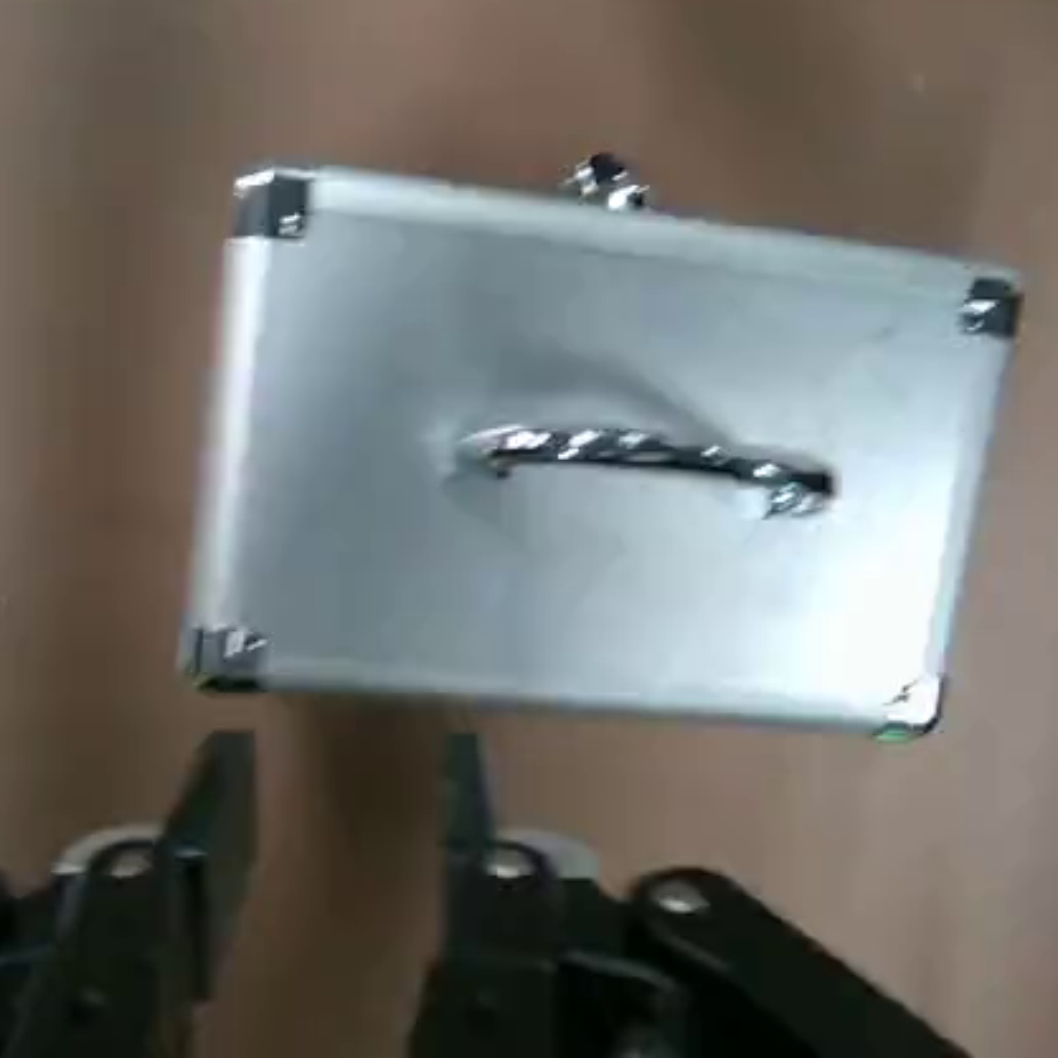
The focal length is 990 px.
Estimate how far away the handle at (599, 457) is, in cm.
30.0
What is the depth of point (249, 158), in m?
0.420
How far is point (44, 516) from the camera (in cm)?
43.1
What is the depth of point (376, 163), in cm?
42.7
